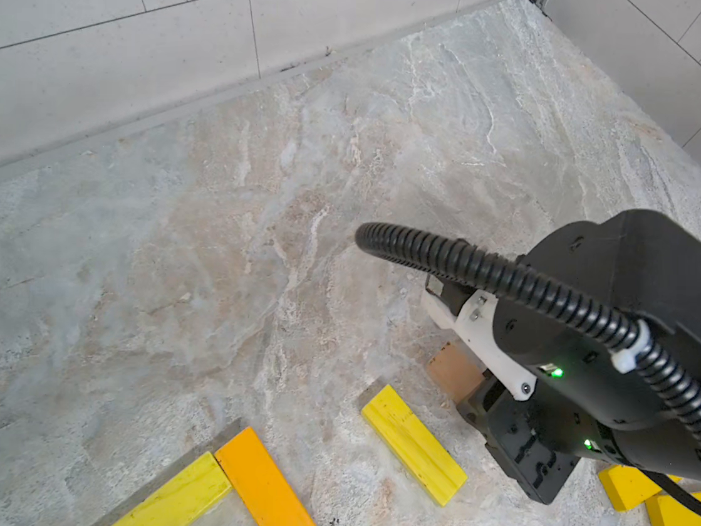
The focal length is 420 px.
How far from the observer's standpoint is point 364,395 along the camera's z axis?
326 mm

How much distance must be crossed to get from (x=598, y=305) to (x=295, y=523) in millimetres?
244

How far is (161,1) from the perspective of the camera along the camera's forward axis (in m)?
0.403

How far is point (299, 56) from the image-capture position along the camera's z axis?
19.99 inches

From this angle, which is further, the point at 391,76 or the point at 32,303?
the point at 391,76

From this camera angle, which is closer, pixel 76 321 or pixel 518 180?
pixel 76 321

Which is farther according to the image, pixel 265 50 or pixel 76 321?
pixel 265 50

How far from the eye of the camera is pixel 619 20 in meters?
0.581

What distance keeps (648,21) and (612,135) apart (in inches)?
7.02

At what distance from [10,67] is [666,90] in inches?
28.63

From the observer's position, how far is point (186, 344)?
1.098 feet

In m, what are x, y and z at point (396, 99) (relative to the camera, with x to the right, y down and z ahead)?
(0.054, -0.168, 0.484)

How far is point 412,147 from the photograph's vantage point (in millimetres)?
454

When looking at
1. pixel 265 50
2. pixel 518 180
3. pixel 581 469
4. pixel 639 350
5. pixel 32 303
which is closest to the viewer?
pixel 639 350

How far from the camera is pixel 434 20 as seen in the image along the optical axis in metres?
0.565

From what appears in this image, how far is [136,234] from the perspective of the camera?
0.376m

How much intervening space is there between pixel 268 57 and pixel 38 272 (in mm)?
296

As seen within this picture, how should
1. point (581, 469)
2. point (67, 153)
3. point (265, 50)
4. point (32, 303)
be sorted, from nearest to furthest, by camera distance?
1. point (581, 469)
2. point (32, 303)
3. point (67, 153)
4. point (265, 50)

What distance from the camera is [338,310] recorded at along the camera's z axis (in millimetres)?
359

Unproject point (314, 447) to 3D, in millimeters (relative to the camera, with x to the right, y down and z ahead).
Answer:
(-25, 129, 305)

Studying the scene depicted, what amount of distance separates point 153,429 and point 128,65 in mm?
303

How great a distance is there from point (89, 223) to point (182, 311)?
0.357 ft

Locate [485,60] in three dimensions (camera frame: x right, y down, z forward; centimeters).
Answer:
(17.2, -23.5, 53.7)
